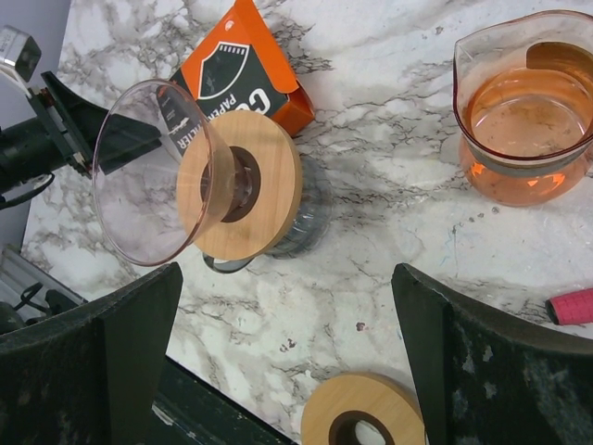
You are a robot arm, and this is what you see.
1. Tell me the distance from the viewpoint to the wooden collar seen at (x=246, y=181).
27.8 cm
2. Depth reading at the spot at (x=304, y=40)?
38.8 cm
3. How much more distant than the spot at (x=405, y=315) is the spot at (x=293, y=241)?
20.2 cm
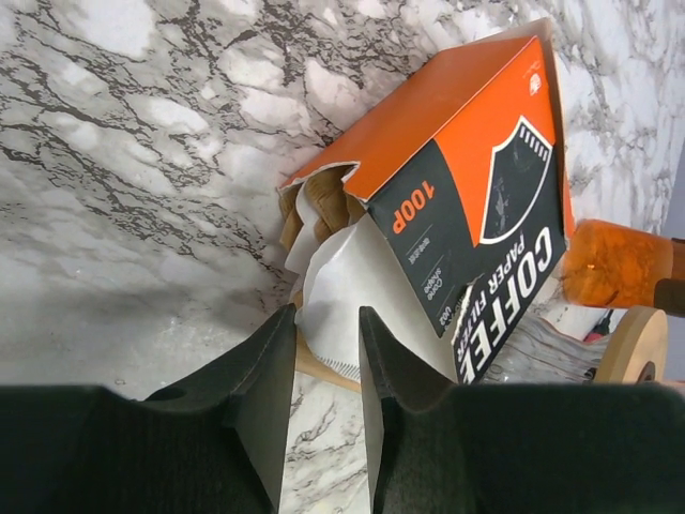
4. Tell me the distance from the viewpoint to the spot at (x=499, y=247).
20.0 cm
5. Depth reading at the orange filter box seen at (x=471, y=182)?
17.3 cm
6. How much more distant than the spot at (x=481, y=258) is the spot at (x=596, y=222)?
22.3 cm
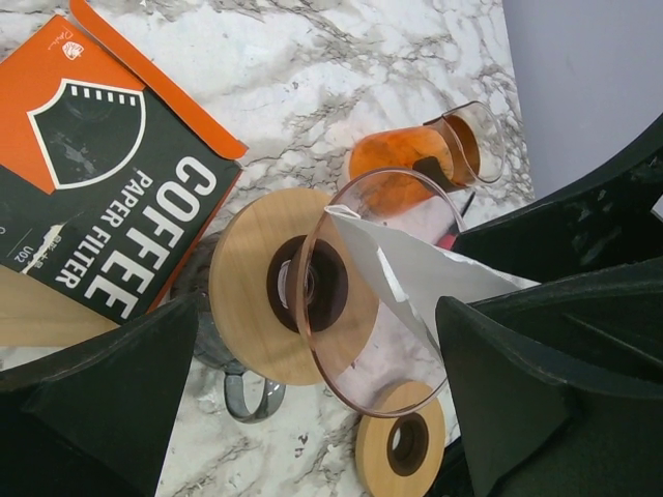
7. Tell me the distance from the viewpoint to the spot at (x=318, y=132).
40.2 cm
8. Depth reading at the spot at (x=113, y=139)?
23.5 cm
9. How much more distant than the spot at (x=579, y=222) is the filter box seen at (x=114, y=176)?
4.6 cm
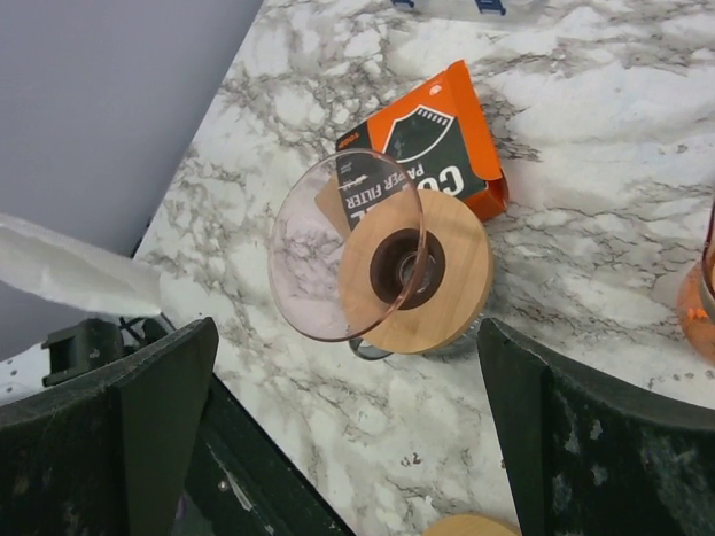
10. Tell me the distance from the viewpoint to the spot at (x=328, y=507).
43.5 cm
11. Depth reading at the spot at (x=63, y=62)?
62.8 cm
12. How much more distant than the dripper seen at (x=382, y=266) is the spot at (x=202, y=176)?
36.1 cm
